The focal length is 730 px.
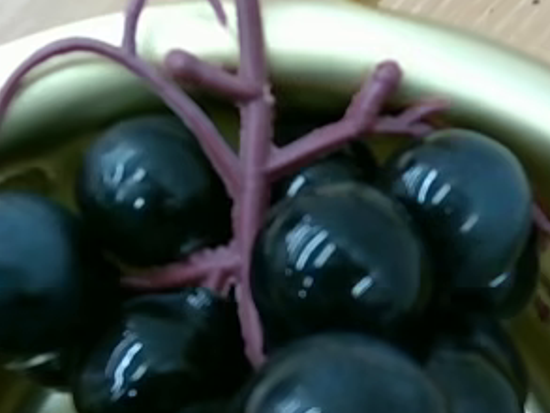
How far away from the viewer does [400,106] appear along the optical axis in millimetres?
93

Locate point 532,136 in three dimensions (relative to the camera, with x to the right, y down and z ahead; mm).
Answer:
(33, -9, 91)

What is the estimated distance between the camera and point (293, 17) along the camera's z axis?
0.310ft

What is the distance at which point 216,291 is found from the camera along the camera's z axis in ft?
0.29

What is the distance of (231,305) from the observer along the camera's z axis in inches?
3.48

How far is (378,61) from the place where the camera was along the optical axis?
0.09 metres

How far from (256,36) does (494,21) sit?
0.10m

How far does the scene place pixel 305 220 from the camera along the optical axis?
7.6 cm

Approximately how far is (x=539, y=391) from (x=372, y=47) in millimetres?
85

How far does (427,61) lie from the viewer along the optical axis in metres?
0.09

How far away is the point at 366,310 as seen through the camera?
2.94 inches

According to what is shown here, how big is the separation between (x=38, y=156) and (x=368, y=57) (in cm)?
4.6

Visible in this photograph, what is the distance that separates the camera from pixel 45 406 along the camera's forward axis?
0.15 m

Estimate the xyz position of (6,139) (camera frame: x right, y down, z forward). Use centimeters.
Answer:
(-3.4, -0.8, 10.0)

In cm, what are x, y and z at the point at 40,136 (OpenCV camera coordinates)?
(-3.0, -0.9, 10.1)
